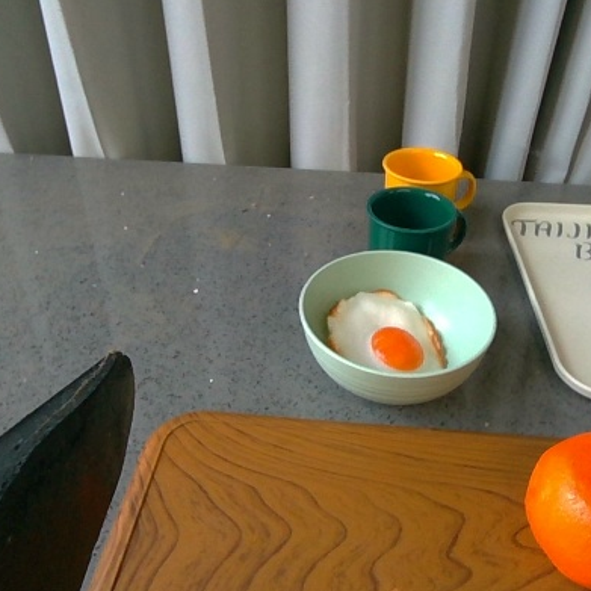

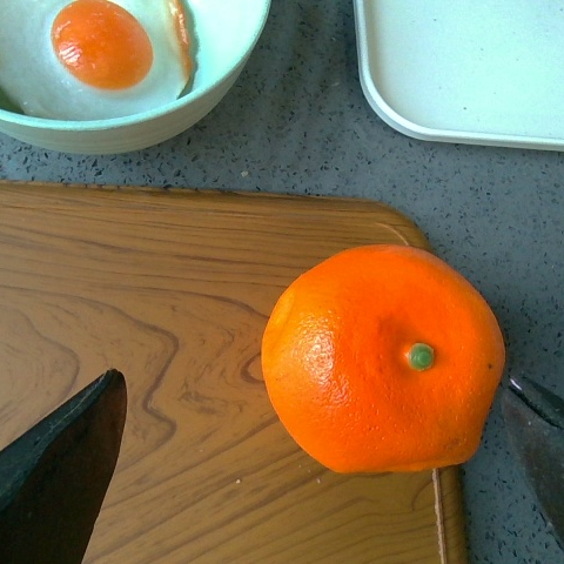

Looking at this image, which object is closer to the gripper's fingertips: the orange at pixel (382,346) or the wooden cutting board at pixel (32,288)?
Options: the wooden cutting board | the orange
the orange

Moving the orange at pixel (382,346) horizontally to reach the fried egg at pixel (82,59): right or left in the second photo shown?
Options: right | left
left

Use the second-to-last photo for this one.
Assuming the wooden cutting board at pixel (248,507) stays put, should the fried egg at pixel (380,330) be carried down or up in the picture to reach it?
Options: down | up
down

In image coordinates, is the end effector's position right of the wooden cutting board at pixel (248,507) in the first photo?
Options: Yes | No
Yes

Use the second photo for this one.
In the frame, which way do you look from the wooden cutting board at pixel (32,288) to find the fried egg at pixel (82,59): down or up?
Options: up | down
up

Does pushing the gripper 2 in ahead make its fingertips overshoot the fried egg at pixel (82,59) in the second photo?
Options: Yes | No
No

